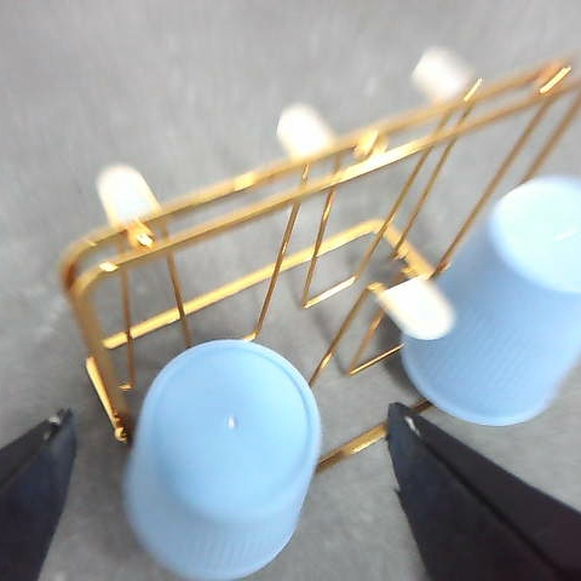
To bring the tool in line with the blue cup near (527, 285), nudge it right.
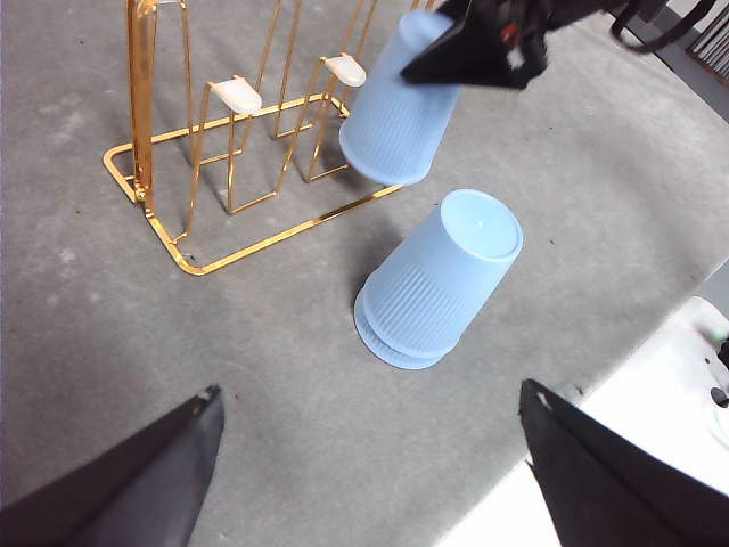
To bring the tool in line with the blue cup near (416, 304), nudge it right.
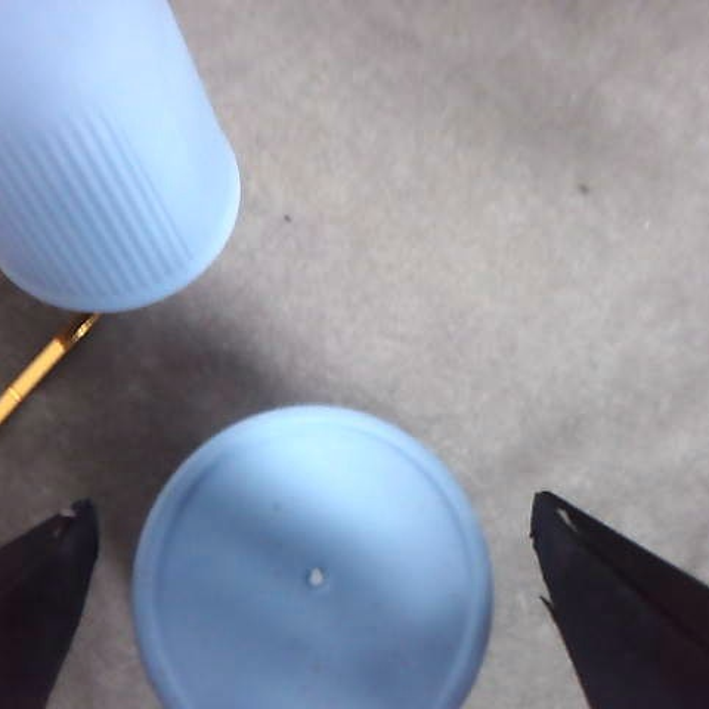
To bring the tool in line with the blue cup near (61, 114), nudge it left.
